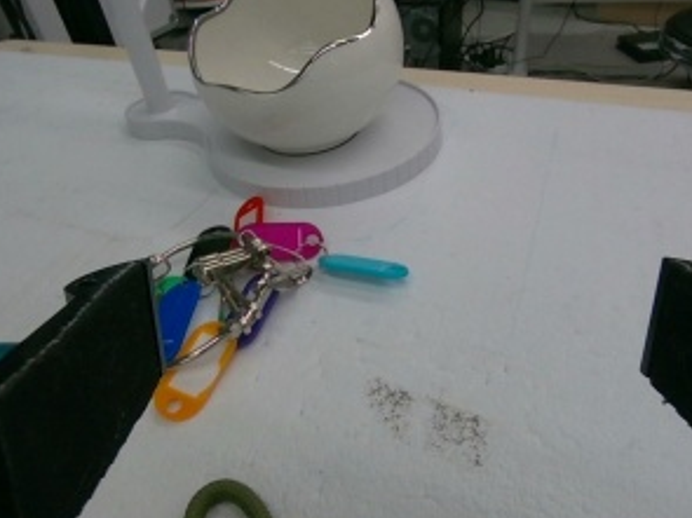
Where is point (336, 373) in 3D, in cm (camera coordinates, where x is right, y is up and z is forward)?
(-0.4, -5.0, 22.2)

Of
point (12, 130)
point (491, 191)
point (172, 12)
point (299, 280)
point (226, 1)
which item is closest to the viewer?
point (299, 280)

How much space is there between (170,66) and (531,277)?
434mm

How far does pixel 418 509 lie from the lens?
0.177m

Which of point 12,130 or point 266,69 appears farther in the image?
point 12,130

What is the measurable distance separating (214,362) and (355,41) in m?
0.181

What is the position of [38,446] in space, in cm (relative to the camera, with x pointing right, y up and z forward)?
(-3.7, -2.2, 6.0)

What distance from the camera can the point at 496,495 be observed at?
17.8cm

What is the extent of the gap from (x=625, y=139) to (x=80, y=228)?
1.180 feet

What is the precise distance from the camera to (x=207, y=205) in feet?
1.074

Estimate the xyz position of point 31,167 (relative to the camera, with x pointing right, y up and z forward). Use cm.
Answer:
(-24.0, 7.0, 38.7)

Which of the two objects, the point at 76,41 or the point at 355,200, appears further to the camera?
the point at 76,41

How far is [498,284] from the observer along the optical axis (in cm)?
25.2

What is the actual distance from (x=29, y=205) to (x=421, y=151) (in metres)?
0.268

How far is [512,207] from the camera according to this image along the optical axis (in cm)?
29.6

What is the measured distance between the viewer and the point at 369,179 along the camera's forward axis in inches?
12.21

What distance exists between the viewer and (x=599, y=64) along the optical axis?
1892 mm

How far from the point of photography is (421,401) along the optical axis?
20.8 cm

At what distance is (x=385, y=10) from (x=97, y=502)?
0.277 m

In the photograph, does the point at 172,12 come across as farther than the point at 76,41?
Yes

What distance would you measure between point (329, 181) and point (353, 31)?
11.7 cm

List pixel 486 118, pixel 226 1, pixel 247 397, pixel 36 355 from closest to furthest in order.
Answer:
pixel 36 355, pixel 247 397, pixel 226 1, pixel 486 118

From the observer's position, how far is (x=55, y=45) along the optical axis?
647 millimetres
